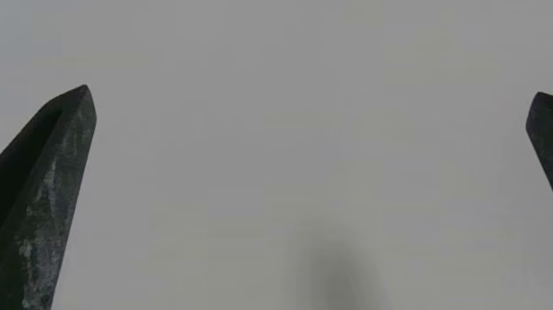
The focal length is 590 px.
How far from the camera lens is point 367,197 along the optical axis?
0.705 ft

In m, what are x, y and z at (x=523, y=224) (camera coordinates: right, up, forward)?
(0.085, -0.024, 0.203)

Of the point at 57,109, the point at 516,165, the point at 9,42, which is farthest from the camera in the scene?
the point at 9,42

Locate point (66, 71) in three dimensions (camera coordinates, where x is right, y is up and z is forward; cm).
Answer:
(-10.1, 4.0, 27.6)

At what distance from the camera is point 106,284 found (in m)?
0.199

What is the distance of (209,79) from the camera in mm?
265

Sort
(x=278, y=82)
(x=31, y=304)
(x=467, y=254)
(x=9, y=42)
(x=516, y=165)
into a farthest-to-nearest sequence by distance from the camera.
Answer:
1. (x=9, y=42)
2. (x=278, y=82)
3. (x=516, y=165)
4. (x=467, y=254)
5. (x=31, y=304)

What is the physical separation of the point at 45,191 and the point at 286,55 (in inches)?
7.52

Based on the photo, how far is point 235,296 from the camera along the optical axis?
0.193 meters

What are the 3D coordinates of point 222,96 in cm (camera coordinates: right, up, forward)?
(-2.4, 2.6, 25.7)

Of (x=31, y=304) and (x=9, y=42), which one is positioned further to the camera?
(x=9, y=42)

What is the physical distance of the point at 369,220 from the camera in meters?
0.208

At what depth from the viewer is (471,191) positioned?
214mm

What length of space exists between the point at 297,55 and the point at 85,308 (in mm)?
144

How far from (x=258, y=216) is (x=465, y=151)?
0.275ft

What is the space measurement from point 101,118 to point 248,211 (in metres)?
0.084

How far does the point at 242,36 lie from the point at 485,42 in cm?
11.4

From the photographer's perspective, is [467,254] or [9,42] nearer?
[467,254]

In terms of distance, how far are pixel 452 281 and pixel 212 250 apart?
80 millimetres

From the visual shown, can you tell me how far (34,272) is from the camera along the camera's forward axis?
88 mm

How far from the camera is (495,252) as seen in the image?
19.7cm

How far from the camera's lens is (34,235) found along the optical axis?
0.088m

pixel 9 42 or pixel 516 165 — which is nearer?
pixel 516 165
